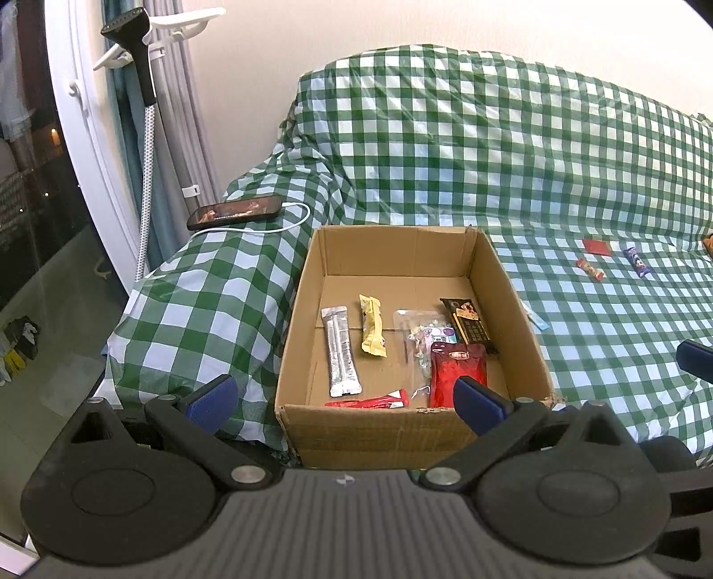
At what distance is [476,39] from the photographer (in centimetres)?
64.3

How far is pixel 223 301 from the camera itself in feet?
1.21

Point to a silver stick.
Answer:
[341,352]

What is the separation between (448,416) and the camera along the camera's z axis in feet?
0.91

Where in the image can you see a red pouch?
[457,372]

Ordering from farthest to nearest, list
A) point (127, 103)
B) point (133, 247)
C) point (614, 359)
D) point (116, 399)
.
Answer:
point (133, 247)
point (127, 103)
point (614, 359)
point (116, 399)

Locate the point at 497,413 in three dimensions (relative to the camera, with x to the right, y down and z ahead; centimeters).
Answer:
(5.0, 3.9, 9.7)

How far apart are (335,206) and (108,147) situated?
0.74 m

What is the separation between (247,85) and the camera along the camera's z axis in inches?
33.06

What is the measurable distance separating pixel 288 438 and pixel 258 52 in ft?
3.30

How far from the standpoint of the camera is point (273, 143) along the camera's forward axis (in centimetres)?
96.1

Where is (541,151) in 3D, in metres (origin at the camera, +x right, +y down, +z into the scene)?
(0.474, -0.357, 0.652)

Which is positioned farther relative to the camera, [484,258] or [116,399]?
[484,258]

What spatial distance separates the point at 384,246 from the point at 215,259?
0.919 feet

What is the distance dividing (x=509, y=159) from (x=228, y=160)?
873 millimetres

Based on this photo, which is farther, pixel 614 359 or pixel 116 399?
pixel 614 359

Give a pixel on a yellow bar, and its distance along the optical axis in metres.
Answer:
(372, 332), 0.453 metres

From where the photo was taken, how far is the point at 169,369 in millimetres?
292

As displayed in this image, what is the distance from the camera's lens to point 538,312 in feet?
1.75

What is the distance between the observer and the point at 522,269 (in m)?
0.63

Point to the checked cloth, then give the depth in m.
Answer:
(490, 156), 0.686 m

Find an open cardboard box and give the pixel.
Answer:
(308,285)

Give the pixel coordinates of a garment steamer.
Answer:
[134,49]
